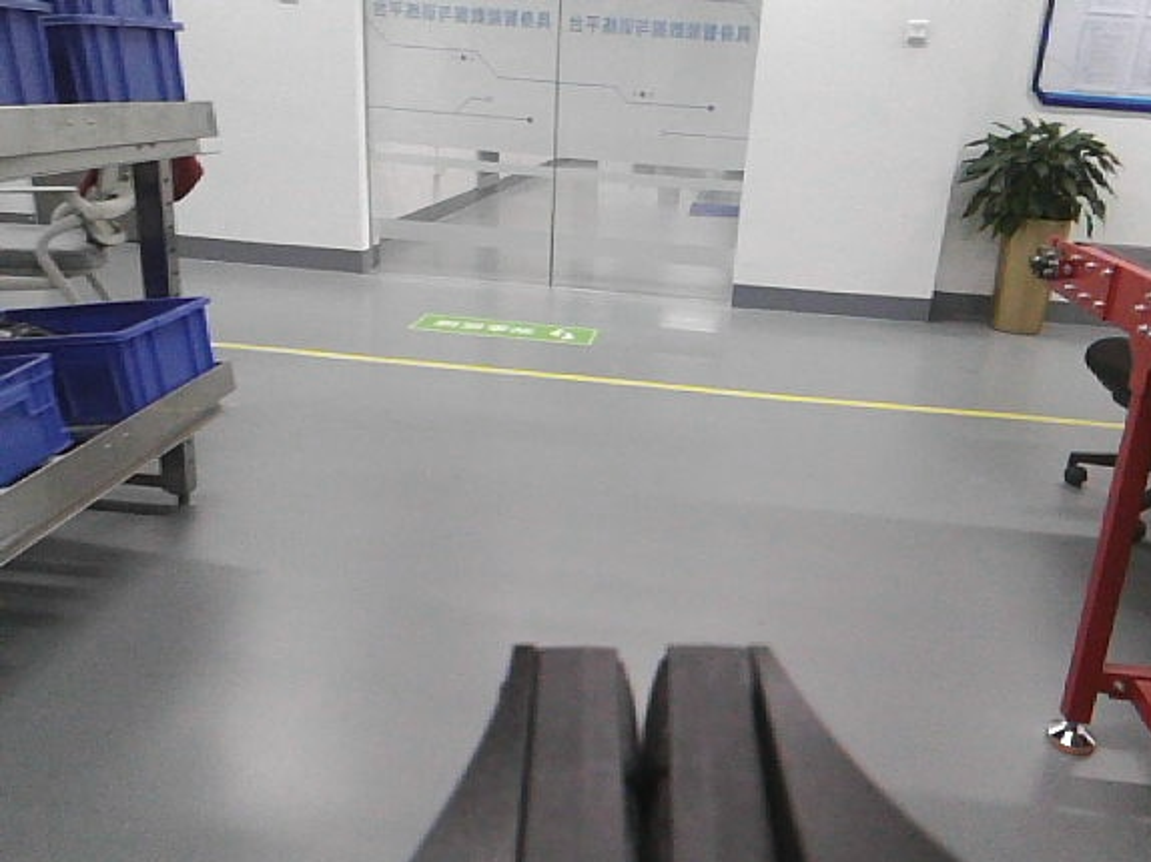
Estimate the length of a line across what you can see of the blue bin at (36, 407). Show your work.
Real size ≈ 18.2 cm
Edges: (36, 355), (36, 466)
Size in the image = 466 - 355 = 111 px
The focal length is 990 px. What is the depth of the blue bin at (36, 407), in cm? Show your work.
Depth = focal length × real size / size in the image = 990 × 18.2 / 111 = 162.3 cm
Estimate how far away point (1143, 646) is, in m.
2.009
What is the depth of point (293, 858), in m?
1.339
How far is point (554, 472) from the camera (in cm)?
266.0
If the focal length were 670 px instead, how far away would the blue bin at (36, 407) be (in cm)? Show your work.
Depth = focal length × real size / size in the image = 670 × 18.2 / 111 = 109.9 cm
